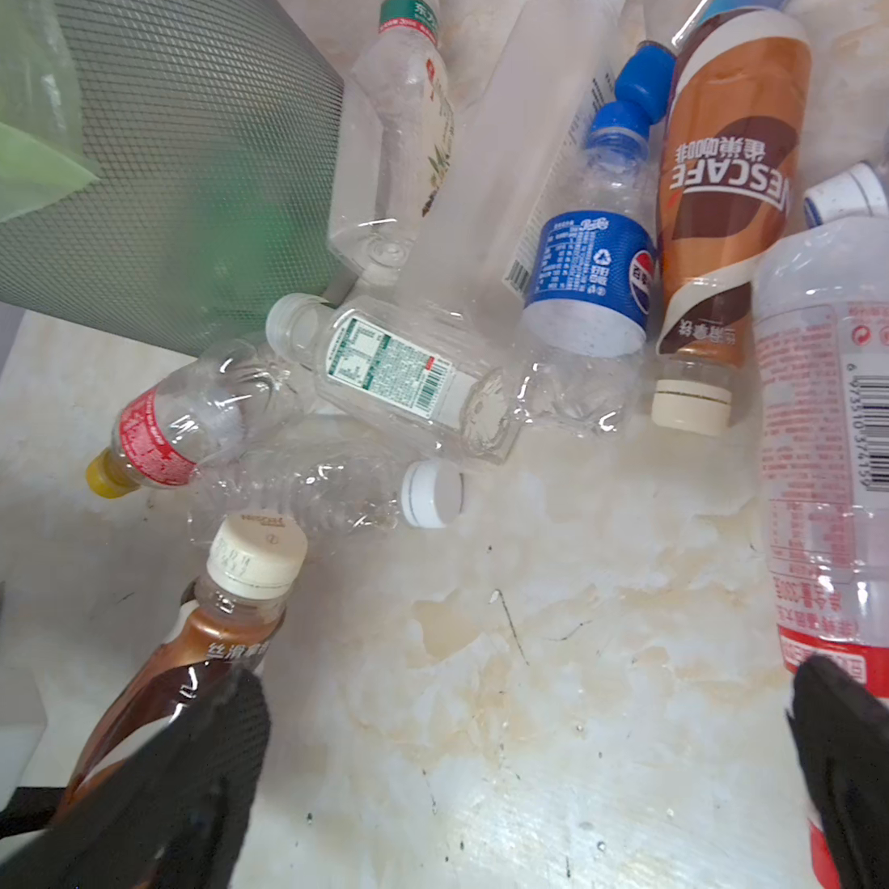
Panning a tight window horizontally from the cream cap seen at (258, 554) toward the red-capped bottle seen at (848, 439): is that a pan to the right or left?
Answer: right
Which sits closer to the frame's left border: the red-capped bottle seen at (848, 439) or the cream cap seen at (258, 554)?
Answer: the cream cap
